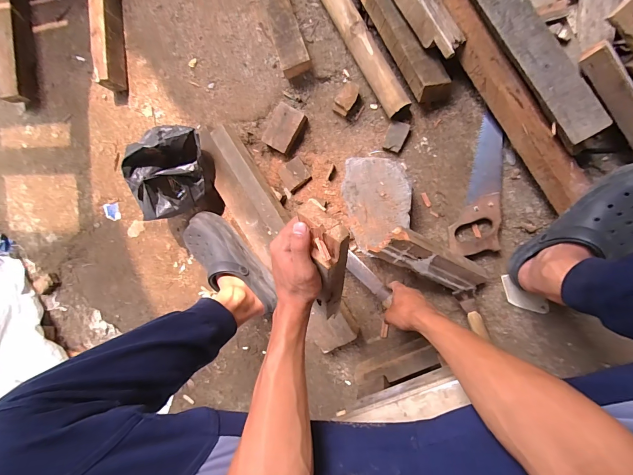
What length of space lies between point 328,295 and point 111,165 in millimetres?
686

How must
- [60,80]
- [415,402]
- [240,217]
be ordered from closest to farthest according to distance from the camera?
[415,402] < [240,217] < [60,80]

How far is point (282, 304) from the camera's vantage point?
15.37 inches

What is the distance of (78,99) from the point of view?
81.4cm

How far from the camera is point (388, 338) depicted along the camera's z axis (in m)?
0.713

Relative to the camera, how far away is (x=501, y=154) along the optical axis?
63.5 cm

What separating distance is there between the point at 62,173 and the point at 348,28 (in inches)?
30.94

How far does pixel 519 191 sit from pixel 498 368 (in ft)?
1.468

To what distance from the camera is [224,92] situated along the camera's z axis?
2.429 feet

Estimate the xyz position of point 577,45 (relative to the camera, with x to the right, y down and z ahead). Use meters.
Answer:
(0.459, -0.338, 0.570)

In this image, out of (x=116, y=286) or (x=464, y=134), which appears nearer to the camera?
(x=464, y=134)

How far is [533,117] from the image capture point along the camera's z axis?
580 millimetres

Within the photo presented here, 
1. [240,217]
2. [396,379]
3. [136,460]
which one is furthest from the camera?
[240,217]

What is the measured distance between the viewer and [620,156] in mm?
598

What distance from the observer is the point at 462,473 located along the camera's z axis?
32.3 cm

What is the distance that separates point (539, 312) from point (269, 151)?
0.666 m

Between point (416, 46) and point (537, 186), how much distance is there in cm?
35.2

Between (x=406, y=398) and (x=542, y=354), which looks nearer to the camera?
(x=406, y=398)

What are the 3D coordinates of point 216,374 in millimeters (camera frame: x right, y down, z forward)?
(-257, 354, 835)

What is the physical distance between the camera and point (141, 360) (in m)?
0.408

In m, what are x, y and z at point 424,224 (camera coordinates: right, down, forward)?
(0.228, -0.028, 0.683)

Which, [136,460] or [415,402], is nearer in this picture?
[136,460]

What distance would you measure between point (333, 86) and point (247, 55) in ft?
0.681
